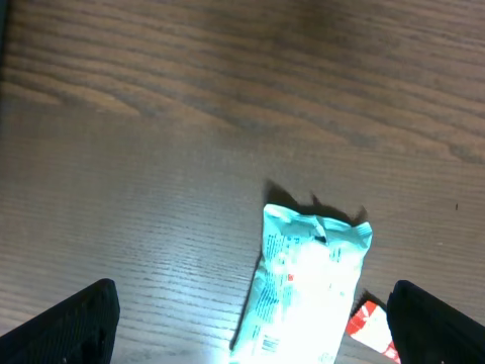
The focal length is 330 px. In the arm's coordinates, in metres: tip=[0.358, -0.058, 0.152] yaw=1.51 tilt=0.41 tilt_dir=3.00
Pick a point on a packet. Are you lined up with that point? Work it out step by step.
Packet: pixel (314, 248)
Going straight down, the gripper lands at: (241, 215)
Error right in the picture ≈ 0.052 m
Error up in the picture ≈ -0.019 m
Picture right, in the arm's axes = (cos(yaw), sin(yaw)) = (cos(1.51), sin(1.51)) = (0.061, 0.998)
Picture up, in the arm's axes = (-sin(yaw), cos(yaw)) = (-0.998, 0.061)
Move = error right · picture right + error up · picture up = 0.052 · (0.061, 0.998) + (-0.019) · (-0.998, 0.061) = (0.022, 0.051) m
Goal = tip + move = (0.358, -0.058) + (0.022, 0.051) = (0.380, -0.007) m
Length of the move = √(0.022² + 0.051²) = 0.056 m
Lined up (within 0.02 m)? 0.056 ≥ 0.02, so no
